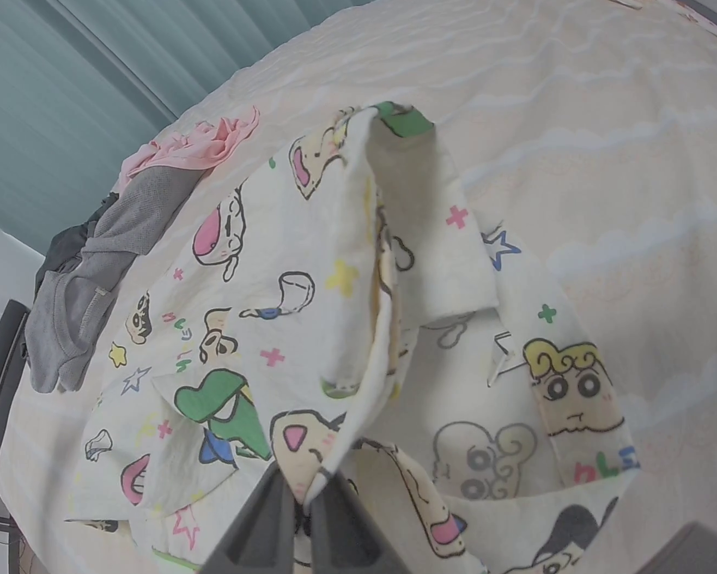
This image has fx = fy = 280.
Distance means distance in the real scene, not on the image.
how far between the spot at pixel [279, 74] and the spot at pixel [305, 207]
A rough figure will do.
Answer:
0.65m
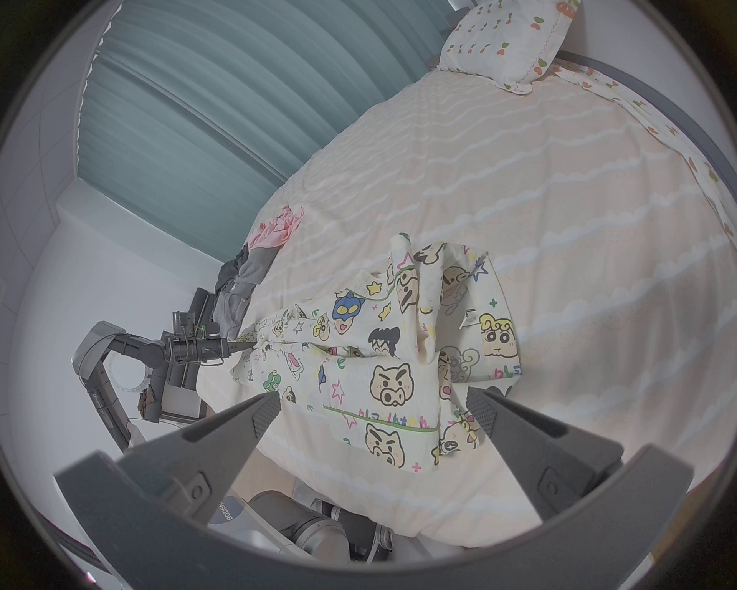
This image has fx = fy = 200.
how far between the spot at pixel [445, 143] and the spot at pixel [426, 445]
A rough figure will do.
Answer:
0.46m
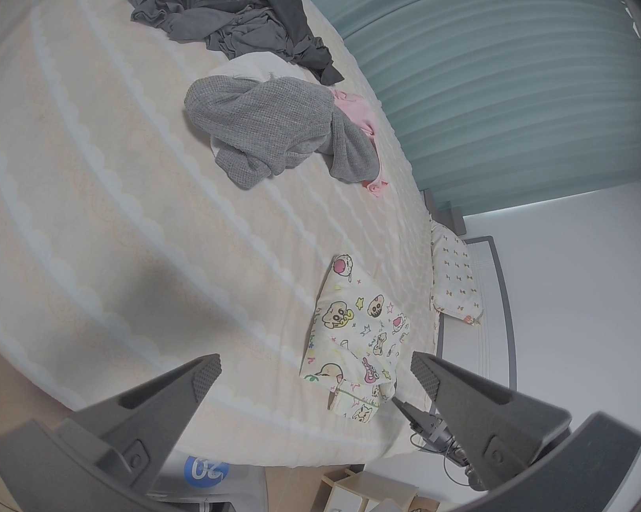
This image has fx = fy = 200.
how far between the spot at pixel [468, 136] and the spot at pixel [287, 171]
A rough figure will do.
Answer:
1.51m
